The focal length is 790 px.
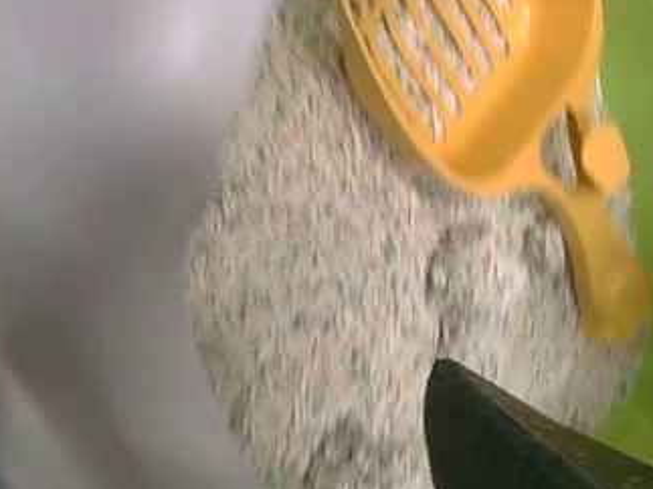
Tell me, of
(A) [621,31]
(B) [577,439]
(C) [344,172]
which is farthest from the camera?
(A) [621,31]

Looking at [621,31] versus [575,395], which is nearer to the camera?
[621,31]

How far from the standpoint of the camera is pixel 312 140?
0.853ft

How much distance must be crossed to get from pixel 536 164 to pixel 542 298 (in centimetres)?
6.7

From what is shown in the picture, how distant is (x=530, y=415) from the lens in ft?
0.379

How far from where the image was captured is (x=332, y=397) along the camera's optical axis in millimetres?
289

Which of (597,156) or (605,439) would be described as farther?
(605,439)

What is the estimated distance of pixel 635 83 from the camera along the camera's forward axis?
0.331 metres

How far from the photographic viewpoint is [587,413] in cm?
38.8

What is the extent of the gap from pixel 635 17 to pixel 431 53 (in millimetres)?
89

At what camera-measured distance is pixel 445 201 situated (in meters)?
0.298

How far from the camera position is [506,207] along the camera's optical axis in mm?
315

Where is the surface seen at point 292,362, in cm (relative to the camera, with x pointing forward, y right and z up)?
(27.4, -1.2, -4.1)

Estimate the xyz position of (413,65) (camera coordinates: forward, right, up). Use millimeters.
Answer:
(279, 29, 61)

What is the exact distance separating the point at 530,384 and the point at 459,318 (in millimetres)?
63

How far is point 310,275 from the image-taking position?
0.884ft

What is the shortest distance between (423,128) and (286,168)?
0.189ft

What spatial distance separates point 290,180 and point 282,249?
0.074 ft

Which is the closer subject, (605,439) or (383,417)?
(383,417)

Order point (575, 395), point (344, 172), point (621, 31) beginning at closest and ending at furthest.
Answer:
point (344, 172)
point (621, 31)
point (575, 395)

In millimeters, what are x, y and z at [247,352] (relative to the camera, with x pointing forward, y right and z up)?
(264, -27, -36)

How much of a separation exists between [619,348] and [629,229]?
62mm

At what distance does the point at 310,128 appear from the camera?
10.18 inches
